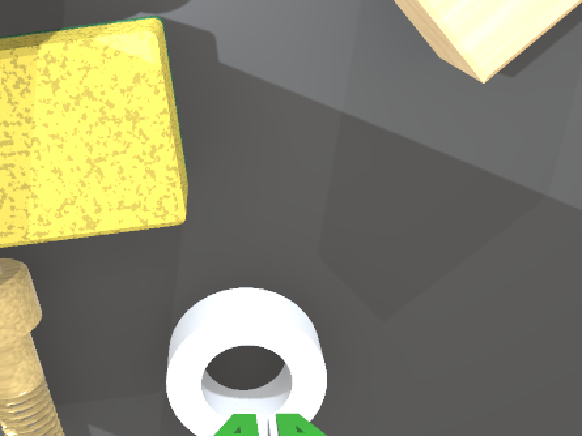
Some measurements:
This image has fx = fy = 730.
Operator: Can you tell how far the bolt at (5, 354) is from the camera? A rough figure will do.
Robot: 236 mm.
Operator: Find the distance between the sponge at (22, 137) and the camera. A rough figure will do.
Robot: 197 mm.
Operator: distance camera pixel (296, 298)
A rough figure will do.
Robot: 267 mm.
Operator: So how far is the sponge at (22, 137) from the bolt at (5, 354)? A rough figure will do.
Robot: 80 mm.
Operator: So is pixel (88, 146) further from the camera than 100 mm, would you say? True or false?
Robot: True.
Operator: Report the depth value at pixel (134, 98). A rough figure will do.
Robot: 196 mm.
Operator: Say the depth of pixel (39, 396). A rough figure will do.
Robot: 249 mm.
